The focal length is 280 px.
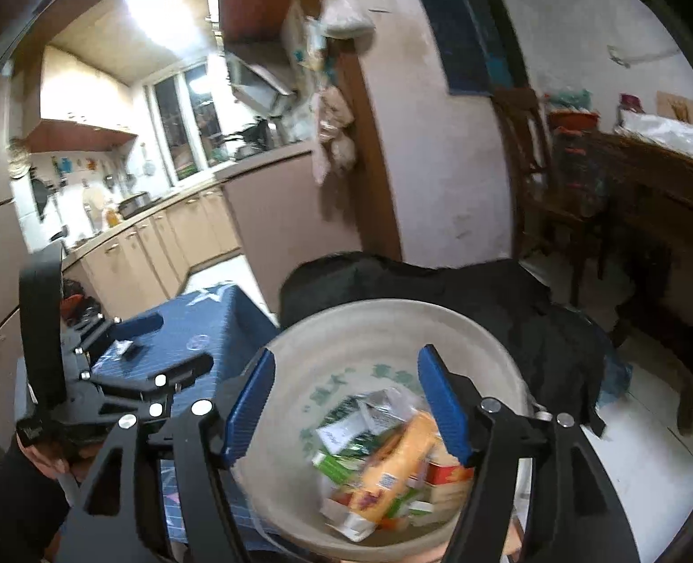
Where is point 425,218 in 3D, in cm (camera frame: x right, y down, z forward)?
(30.4, -24.6, 100.9)

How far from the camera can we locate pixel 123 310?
1100 millimetres

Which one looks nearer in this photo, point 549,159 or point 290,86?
point 549,159

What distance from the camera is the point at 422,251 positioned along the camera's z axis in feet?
3.48

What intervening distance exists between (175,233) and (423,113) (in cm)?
241.4

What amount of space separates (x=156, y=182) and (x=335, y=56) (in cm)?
259.7

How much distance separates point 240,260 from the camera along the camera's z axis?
7.859 feet

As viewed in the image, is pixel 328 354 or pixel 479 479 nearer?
pixel 479 479

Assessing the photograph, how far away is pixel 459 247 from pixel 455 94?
665 millimetres

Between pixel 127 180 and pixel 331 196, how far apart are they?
2.60 m

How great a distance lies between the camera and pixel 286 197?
108.1 centimetres

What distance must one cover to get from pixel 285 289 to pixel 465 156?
2.932 ft

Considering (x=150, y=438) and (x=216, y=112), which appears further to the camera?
(x=216, y=112)

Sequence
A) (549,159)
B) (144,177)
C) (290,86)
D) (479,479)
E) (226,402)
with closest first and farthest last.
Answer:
1. (479,479)
2. (226,402)
3. (549,159)
4. (290,86)
5. (144,177)

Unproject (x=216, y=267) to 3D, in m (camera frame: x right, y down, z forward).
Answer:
(-1.255, -0.141, 2.438)

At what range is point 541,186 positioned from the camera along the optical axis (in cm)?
109.6

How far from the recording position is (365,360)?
0.34m

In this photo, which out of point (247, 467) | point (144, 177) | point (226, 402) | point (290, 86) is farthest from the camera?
point (144, 177)

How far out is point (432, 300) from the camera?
0.91 m

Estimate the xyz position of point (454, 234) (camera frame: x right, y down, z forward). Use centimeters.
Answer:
(46.1, -20.1, 109.1)

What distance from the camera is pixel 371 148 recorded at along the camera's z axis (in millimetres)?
833

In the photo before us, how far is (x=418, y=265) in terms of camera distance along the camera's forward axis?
108.0cm

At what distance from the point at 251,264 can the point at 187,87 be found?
2.64m
